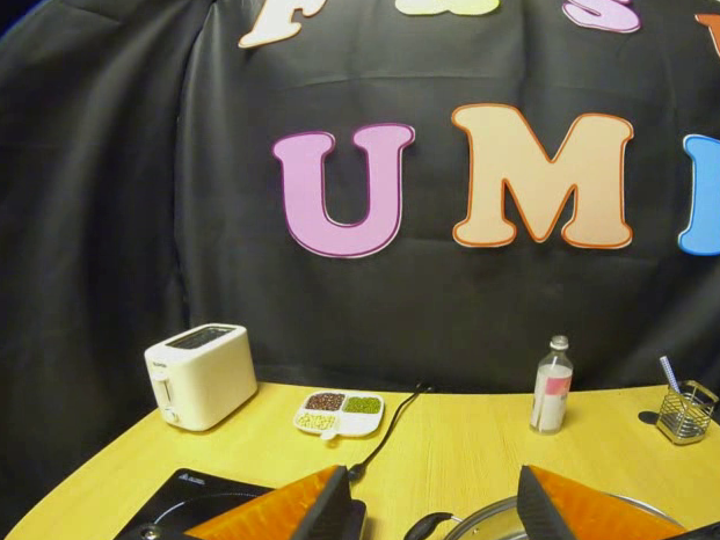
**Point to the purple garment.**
I can't find the purple garment in this picture.

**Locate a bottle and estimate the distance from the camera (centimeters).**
[551, 385], 48.5 centimetres

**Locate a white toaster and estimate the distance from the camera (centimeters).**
[198, 377], 57.1 centimetres

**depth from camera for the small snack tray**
about 59.0 centimetres

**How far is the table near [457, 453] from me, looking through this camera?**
about 47.6 centimetres

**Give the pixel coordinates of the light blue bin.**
I can't see the light blue bin here.

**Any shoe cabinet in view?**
no

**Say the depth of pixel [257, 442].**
about 53.8 centimetres

